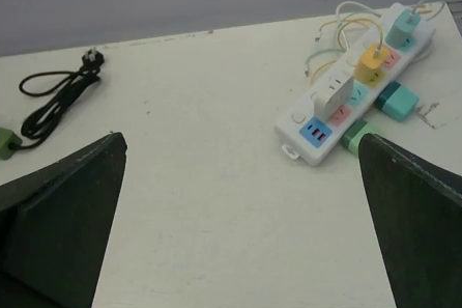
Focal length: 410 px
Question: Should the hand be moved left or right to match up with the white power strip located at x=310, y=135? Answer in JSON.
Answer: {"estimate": "right"}

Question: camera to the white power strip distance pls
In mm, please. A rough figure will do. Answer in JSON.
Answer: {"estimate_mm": 544}

